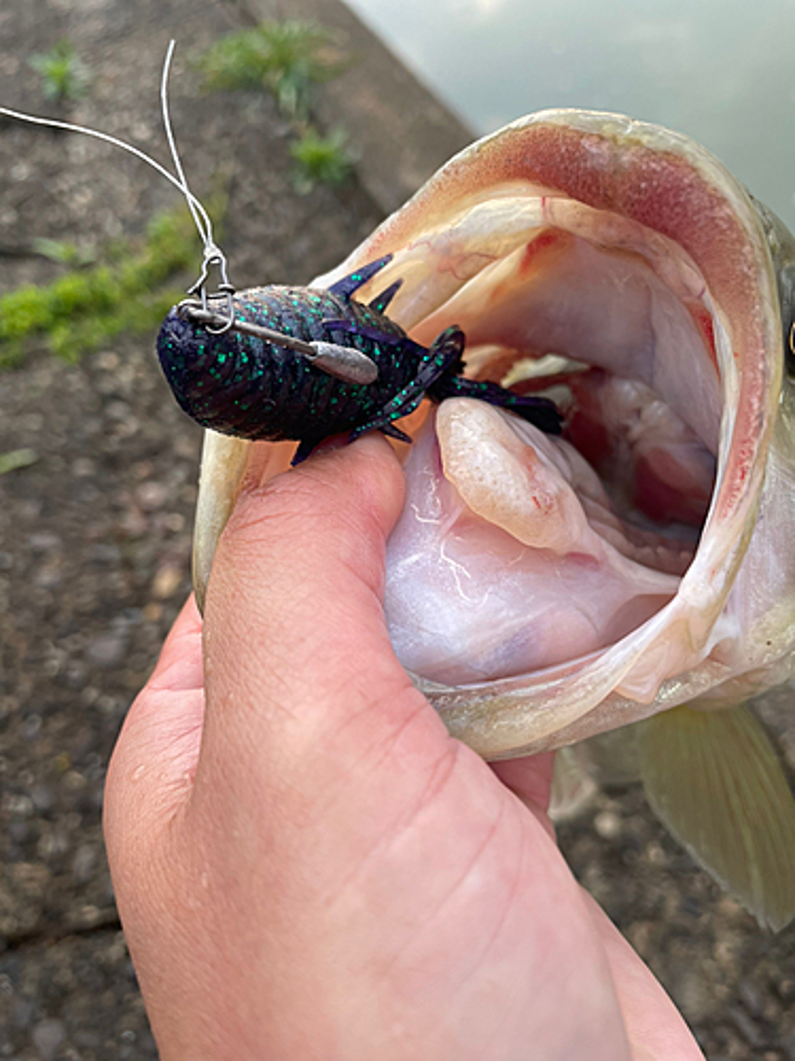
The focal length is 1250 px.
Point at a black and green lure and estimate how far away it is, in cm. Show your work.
Pixel: (297, 383)
Edge pixels: (157, 353), (556, 408)
Span in pixels = sqrt((556 - 157)**2 + (408 - 353)**2) = 403 px
Physical span ~ 6.8 cm
Distance = focal length * physical span / span in pixels = 1250 * 6.8 / 403 = 21.1 cm
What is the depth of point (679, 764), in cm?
30.8
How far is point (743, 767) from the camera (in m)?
0.293
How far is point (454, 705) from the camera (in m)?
0.225
